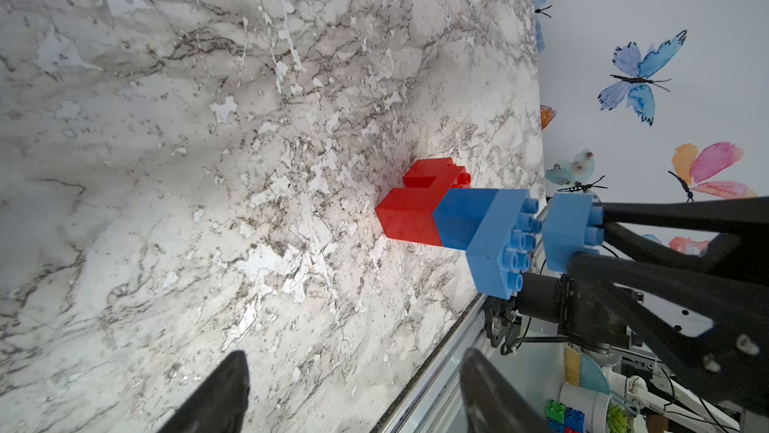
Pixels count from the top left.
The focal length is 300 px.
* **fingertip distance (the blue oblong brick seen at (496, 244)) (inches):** 4.4
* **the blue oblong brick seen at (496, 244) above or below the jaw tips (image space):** above
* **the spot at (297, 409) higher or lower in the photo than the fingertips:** lower
